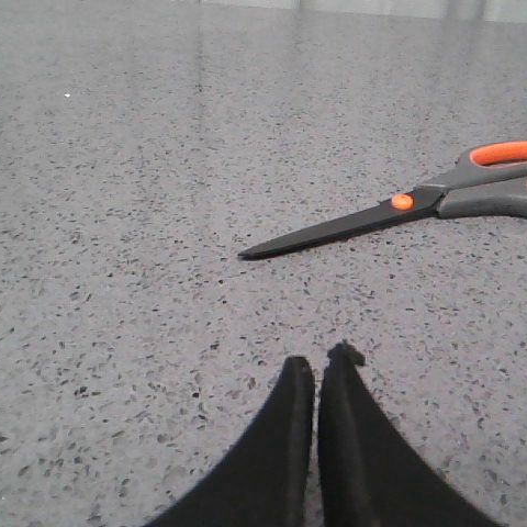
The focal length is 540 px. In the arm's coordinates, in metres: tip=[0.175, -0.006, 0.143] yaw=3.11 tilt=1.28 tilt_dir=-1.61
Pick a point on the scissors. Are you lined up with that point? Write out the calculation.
Scissors: at (512, 178)
Where the gripper would land, going straight down: (306, 494)
Offset right in the image ≈ 0.103 m
Offset up in the image ≈ 0.170 m
Image right, in the arm's axes = (cos(yaw), sin(yaw)) = (cos(3.11), sin(3.11)) = (-1.000, 0.032)
Image up, in the arm's axes = (-sin(yaw), cos(yaw)) = (-0.032, -1.000)
Move = offset right · image right + offset up · image up = 0.103 · (-1.000, 0.032) + 0.170 · (-0.032, -1.000) = (-0.108, -0.167) m
Goal = tip + move = (0.175, -0.006) + (-0.108, -0.167) = (0.067, -0.173) m
Length of the move = √((-0.108)² + (-0.167)²) = 0.199 m
Lined up (within 0.02 m)? 0.199 ≥ 0.02, so no
